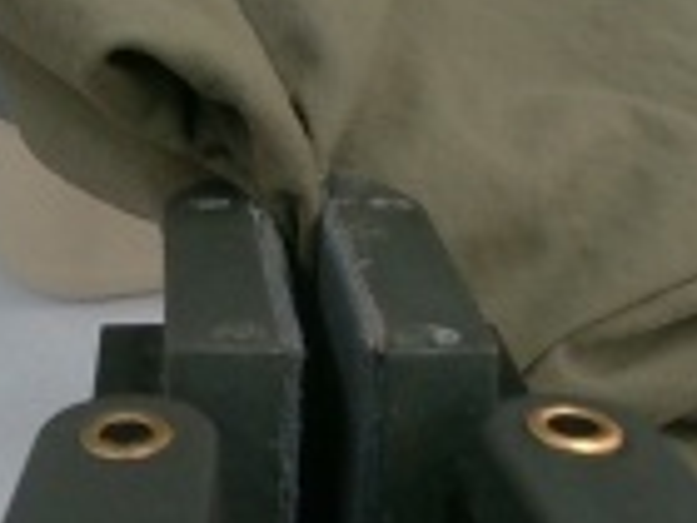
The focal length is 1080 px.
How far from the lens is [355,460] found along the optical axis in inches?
3.44

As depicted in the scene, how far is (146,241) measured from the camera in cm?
28.9

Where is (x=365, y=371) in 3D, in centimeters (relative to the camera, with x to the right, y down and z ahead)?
(0.1, 0.9, 8.4)

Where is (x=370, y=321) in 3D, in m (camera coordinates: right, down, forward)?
(0.001, 0.005, 0.087)

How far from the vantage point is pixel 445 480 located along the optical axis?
0.086 metres

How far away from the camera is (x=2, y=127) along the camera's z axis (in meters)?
0.254

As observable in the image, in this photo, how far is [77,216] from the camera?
274 millimetres

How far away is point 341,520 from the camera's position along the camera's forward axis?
0.301 feet

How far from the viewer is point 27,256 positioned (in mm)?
292

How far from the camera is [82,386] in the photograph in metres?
0.289

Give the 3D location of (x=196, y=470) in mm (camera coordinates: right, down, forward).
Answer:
(-10, 14, 71)

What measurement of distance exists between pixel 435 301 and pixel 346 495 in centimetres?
1.8

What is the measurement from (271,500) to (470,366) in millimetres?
19

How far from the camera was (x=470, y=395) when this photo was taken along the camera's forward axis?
0.085 m
